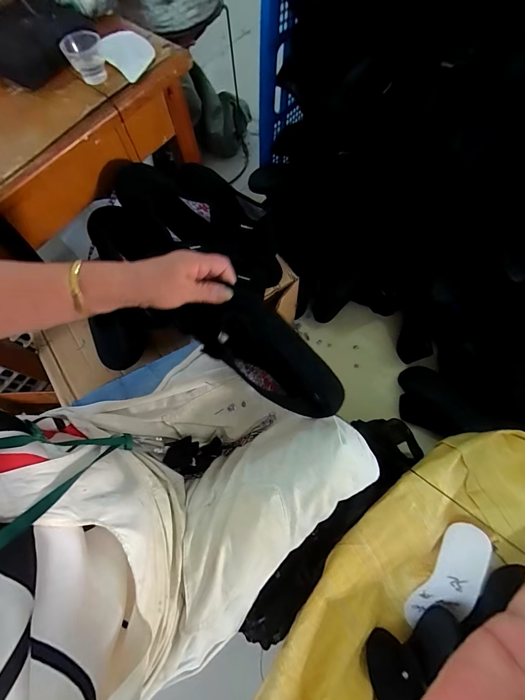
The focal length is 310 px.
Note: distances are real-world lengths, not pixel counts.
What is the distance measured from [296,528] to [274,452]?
0.097 metres

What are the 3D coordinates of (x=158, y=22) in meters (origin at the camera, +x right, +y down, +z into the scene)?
(-0.252, -0.789, 0.750)

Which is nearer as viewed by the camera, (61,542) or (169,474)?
(61,542)

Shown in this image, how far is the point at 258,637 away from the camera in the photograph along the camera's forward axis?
568 millimetres

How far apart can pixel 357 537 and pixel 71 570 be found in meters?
0.485

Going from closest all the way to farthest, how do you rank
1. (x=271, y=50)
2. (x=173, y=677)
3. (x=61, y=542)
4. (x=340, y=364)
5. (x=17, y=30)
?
1. (x=61, y=542)
2. (x=173, y=677)
3. (x=17, y=30)
4. (x=271, y=50)
5. (x=340, y=364)

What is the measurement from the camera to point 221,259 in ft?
1.183

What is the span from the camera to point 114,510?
28.6 centimetres

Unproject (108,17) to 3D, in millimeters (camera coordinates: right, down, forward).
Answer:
(-263, -571, 533)

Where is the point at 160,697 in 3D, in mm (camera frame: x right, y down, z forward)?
(-277, 946, 848)

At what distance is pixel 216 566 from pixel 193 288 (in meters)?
0.332

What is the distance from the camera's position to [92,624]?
8.37 inches

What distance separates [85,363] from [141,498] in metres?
0.423

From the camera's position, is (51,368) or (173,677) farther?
(51,368)

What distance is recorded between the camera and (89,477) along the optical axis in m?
0.297

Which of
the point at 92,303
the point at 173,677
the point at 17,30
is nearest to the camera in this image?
the point at 92,303

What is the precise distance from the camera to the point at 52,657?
0.596ft

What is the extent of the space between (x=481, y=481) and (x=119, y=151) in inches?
36.56

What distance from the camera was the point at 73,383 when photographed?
2.087 ft

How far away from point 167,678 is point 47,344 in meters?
0.596

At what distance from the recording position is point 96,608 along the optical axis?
223mm

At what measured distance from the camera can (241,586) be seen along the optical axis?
392 millimetres

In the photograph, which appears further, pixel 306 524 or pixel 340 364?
pixel 340 364
